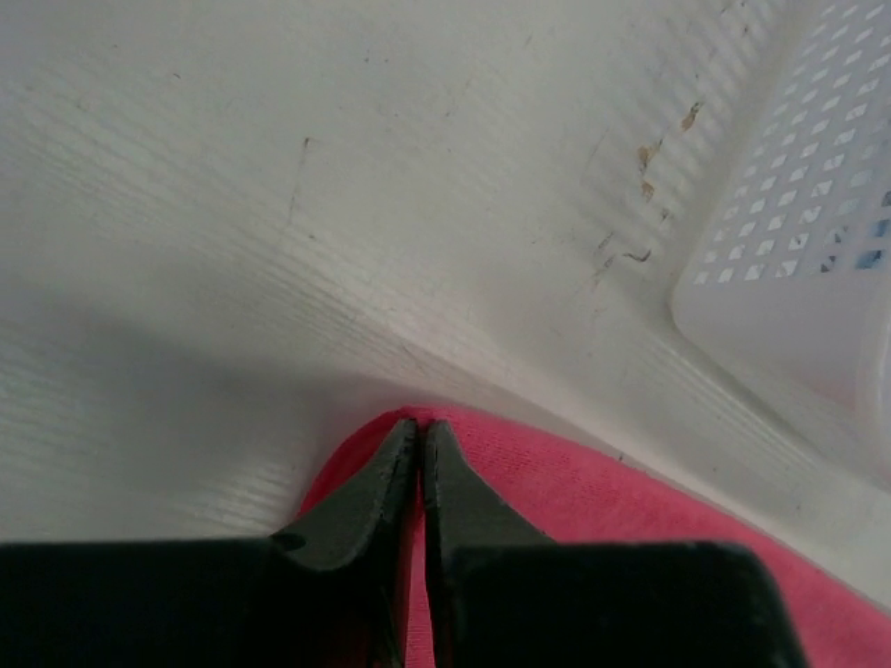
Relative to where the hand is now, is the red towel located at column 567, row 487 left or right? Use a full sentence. To reach the red towel located at column 567, row 487, the hand has to go right.
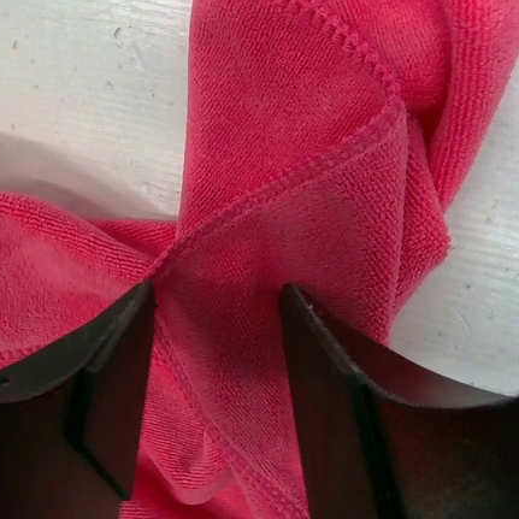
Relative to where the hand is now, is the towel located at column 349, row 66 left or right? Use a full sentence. To reach the towel located at column 349, row 66, the hand has to go right.
